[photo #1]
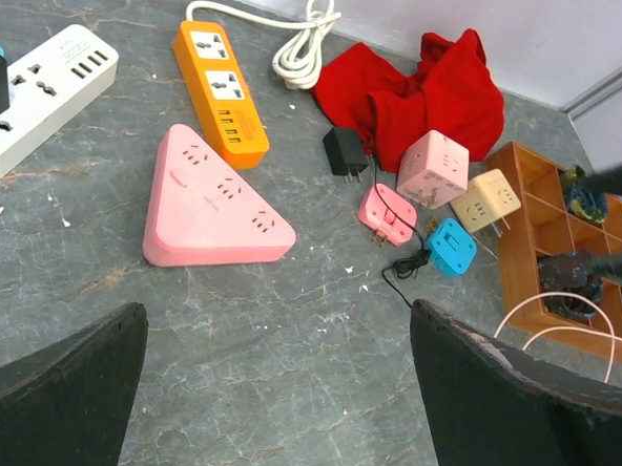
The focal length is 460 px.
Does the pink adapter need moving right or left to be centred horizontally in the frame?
Right.
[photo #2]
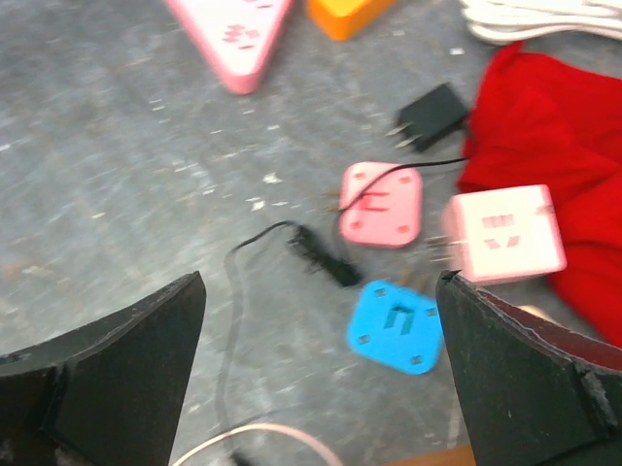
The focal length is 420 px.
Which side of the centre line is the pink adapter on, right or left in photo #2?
Right.
